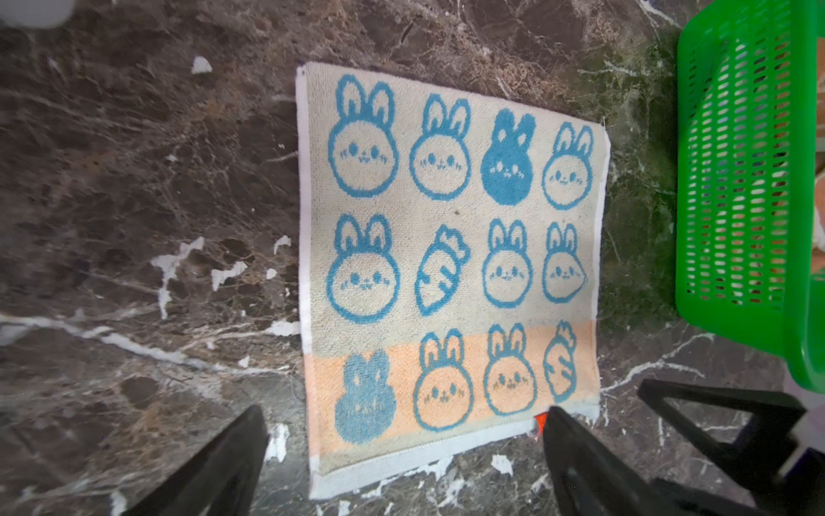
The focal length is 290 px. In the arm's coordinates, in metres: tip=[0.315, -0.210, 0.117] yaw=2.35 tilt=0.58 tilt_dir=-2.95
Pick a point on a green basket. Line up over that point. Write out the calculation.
Green basket: at (736, 179)
Where the gripper would land: (343, 340)
Error right in the image ≈ 0.341 m
Error up in the image ≈ 0.119 m
Image right, in the arm's axes = (cos(yaw), sin(yaw)) = (cos(2.35), sin(2.35)) = (-0.703, 0.711)
Image up, in the arm's axes = (-sin(yaw), cos(yaw)) = (-0.711, -0.703)
Move = error right × image right + error up × image up = 0.341 × (-0.703, 0.711) + 0.119 × (-0.711, -0.703) = (-0.324, 0.159) m
Goal = tip + move = (0.315, -0.210) + (-0.324, 0.159) = (-0.009, -0.051) m
Distance to move = √((-0.324)² + 0.159²) = 0.361 m
Lined up to begin with (within 0.02 m)? 0.361 ≥ 0.02, so no
